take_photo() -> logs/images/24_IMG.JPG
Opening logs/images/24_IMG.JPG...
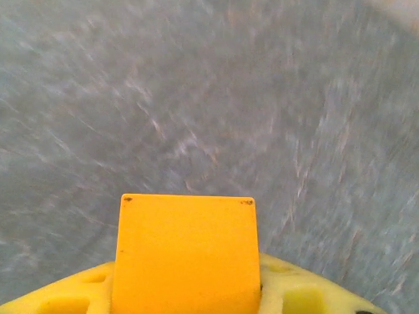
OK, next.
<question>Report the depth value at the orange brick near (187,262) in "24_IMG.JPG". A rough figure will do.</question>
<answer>7 cm from the camera.</answer>
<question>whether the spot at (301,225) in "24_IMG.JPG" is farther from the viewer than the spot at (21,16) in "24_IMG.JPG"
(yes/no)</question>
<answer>No.</answer>
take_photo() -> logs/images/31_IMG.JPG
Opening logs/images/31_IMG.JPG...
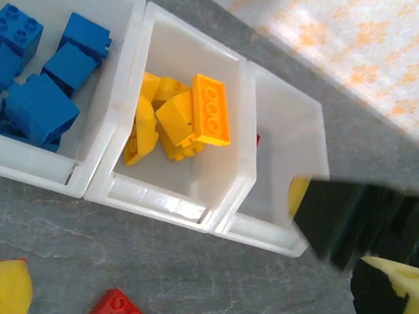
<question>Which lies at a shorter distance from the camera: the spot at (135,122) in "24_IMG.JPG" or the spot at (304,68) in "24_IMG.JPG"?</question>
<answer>The spot at (135,122) in "24_IMG.JPG" is closest.</answer>
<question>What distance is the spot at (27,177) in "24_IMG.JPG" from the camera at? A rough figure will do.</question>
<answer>That's 20 cm.</answer>
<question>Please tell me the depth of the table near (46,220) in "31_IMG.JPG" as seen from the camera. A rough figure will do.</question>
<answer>25 cm from the camera.</answer>
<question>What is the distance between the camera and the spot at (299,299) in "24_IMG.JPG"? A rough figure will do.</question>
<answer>Maybe 7 cm.</answer>
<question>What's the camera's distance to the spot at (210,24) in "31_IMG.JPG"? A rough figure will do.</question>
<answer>Approximately 48 cm.</answer>
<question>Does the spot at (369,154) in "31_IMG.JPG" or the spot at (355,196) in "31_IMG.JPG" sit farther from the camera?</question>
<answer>The spot at (369,154) in "31_IMG.JPG" is further away.</answer>
